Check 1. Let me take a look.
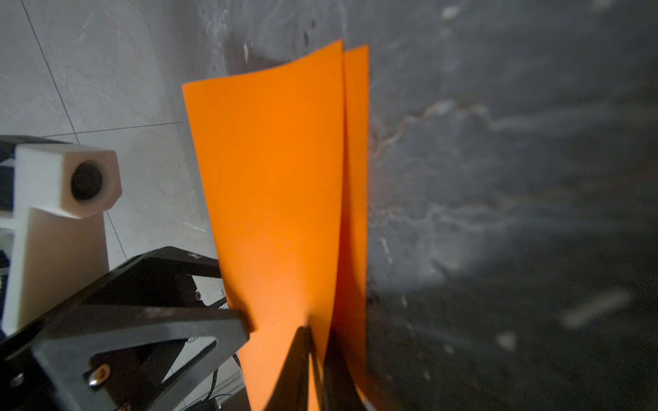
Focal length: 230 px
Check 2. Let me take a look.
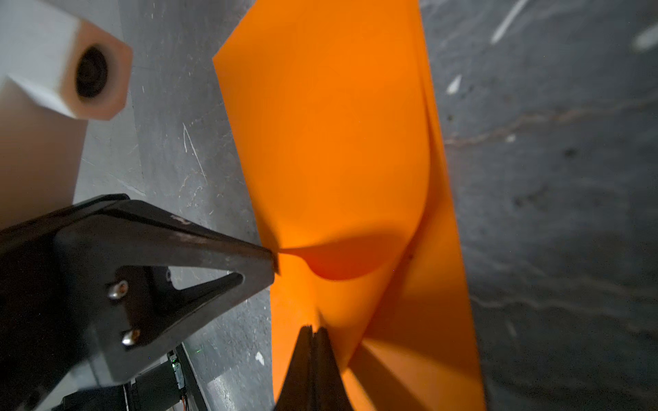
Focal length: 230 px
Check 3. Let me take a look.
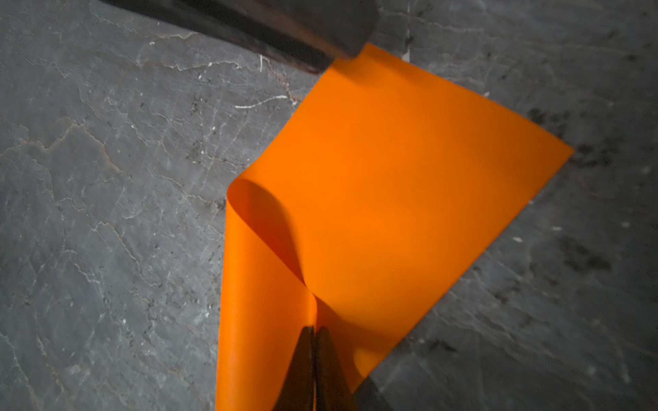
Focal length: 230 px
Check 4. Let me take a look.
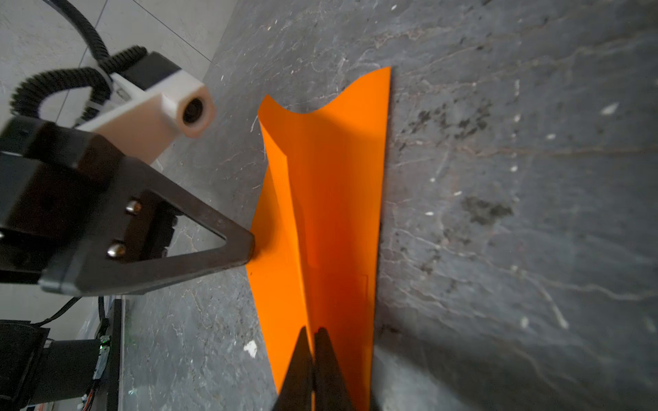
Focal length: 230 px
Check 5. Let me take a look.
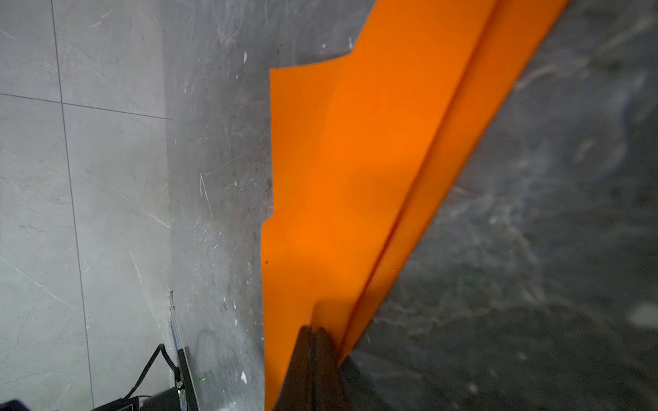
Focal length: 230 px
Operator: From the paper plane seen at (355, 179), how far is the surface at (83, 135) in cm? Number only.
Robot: 68.6
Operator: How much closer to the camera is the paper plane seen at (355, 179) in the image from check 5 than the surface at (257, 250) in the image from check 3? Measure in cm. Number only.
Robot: 3.5
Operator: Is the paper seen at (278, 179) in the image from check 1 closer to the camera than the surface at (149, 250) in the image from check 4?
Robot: yes
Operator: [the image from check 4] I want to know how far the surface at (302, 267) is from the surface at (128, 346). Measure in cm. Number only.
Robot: 32.6
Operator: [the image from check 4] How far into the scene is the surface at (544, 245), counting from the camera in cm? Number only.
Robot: 6.6
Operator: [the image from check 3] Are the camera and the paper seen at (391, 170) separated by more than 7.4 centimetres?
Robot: yes
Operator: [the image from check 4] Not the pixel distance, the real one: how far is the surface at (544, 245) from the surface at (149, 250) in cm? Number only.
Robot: 18.2
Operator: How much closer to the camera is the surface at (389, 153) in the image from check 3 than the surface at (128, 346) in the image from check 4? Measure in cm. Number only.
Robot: 19.7
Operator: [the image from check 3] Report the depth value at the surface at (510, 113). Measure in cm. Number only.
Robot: 8.5
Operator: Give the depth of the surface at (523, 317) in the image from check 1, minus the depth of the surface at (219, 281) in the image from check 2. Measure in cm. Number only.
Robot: -8.7
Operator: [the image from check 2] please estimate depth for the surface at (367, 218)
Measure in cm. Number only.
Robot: 7.3
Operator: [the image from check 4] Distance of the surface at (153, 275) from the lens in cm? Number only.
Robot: 11.4
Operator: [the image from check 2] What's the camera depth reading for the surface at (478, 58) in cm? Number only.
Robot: 4.9
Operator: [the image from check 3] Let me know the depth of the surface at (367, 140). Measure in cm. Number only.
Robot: 10.1
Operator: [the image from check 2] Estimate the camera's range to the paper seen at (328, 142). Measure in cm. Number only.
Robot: 8.0
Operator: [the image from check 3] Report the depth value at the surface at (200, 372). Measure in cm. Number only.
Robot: 11.5
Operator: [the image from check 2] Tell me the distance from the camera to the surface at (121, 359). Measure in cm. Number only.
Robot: 9.5
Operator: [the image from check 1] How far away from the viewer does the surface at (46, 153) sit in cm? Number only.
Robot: 10.1
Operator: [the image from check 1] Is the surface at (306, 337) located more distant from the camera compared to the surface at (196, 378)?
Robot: no
